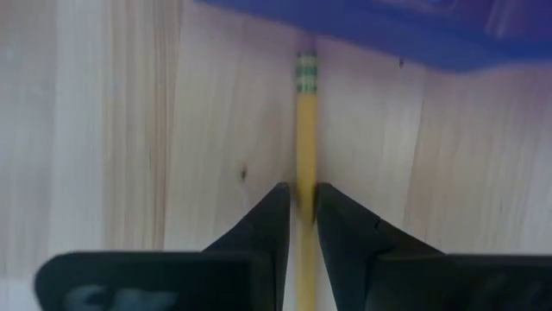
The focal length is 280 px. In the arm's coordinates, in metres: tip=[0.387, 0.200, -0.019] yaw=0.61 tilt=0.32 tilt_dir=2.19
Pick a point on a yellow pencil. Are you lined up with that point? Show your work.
Yellow pencil: at (305, 137)
Spot straight below the gripper: (302, 202)
Gap right in the image: about 0.000 m
Gap up in the image: about 0.024 m
Image right, in the arm's axes = (cos(yaw), sin(yaw)) = (cos(0.61), sin(0.61)) = (0.820, 0.573)
Image up, in the arm's axes = (-sin(yaw), cos(yaw)) = (-0.573, 0.820)
Move = gap right * image right + gap up * image up = 0.000 * (0.820, 0.573) + 0.024 * (-0.573, 0.820) = (-0.014, 0.020) m
New position = tip + move = (0.387, 0.200) + (-0.014, 0.020) = (0.373, 0.220) m
Length of the move = sqrt((-0.014)^2 + 0.020^2) = 0.024 m
Lined up (within 0.02 m)? 0.024 >= 0.02, so no
